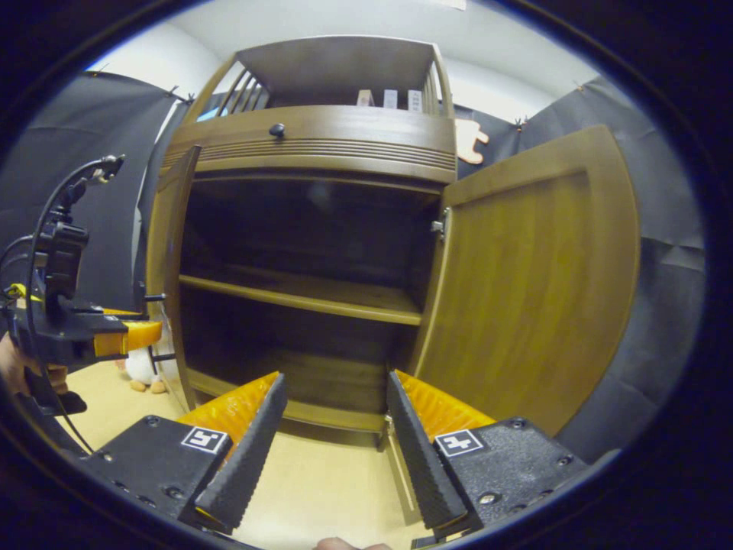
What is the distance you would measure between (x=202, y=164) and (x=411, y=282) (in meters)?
0.482

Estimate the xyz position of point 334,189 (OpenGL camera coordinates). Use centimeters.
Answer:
(-4.9, 15.8, -37.6)

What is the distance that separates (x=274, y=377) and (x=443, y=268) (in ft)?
0.763

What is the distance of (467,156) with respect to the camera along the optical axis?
83.5 cm

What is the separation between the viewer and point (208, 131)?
0.982 ft

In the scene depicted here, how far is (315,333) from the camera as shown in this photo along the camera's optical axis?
0.658 meters

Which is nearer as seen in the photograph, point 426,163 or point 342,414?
point 426,163

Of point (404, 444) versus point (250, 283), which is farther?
point (250, 283)

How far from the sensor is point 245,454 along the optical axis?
0.186 ft

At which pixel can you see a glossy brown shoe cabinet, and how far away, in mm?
(337, 137), 296 mm

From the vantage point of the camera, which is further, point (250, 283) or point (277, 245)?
point (277, 245)

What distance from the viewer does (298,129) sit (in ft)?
0.973

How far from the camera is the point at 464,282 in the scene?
0.780 feet

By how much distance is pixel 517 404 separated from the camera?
0.120 metres

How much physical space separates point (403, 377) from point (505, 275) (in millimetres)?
117

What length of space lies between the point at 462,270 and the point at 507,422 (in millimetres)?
195

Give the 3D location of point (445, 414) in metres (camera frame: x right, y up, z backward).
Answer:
(0.038, -0.071, -0.091)

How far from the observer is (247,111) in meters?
0.297
